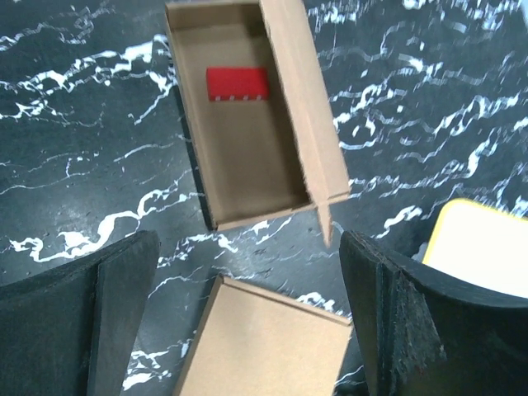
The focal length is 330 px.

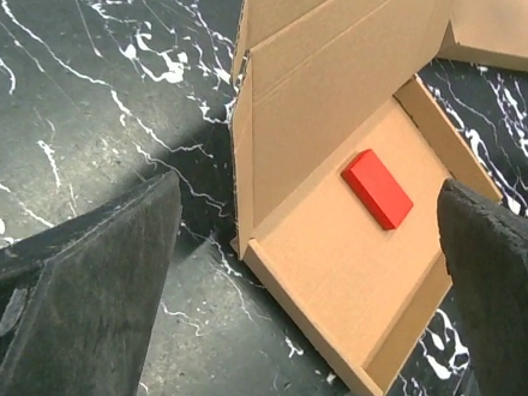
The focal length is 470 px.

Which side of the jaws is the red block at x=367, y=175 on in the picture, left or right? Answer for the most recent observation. Right.
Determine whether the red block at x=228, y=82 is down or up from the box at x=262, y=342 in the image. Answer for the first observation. Up.
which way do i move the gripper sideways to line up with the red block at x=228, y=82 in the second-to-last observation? Left.
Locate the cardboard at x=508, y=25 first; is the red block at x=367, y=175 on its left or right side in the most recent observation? Left.
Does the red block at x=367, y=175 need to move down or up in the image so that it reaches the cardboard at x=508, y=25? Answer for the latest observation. Up.
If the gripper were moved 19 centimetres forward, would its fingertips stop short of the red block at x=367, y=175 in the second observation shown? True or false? False.
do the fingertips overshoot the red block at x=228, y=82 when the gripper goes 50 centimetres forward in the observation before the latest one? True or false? True.
